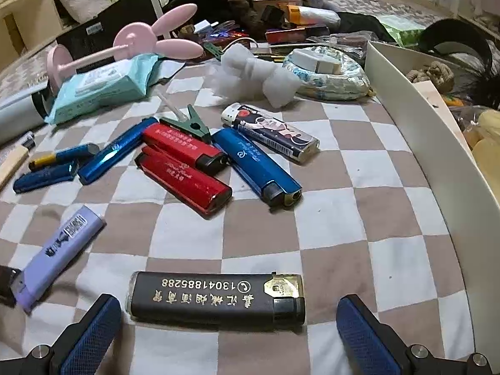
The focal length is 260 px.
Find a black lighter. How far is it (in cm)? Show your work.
Pixel: (217, 301)
Edges: (215, 328), (216, 273)
Size in the image = √((216 − 215)² + (328 − 273)²) = 55 px
Actual size ≈ 2.4 cm
Distance from the camera = focal length × actual size ÷ size in the image = 260 × 2.4 ÷ 55 = 11.3 cm
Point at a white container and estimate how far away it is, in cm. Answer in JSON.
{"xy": [435, 153], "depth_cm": 12.7}
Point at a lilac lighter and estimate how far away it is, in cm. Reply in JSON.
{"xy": [61, 252], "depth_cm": 12.6}
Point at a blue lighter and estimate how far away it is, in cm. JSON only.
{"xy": [256, 166], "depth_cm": 15.2}
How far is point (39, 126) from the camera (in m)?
0.27
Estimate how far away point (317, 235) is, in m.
0.13
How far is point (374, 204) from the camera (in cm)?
13.5
